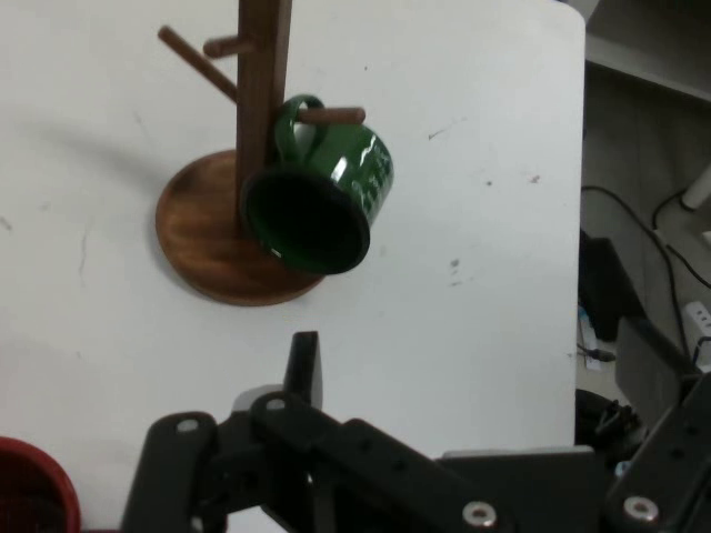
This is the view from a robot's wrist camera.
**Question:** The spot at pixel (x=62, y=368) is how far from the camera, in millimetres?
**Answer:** 463 mm.

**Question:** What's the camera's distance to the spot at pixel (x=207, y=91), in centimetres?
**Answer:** 62.6 cm.

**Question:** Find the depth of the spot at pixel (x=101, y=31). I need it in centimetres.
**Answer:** 64.4 cm.

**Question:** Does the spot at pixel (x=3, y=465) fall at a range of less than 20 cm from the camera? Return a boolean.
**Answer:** False

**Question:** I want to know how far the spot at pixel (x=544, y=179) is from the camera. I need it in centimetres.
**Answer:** 64.6 cm.

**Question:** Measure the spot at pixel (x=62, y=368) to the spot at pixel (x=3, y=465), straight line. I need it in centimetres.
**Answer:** 11.1 cm.

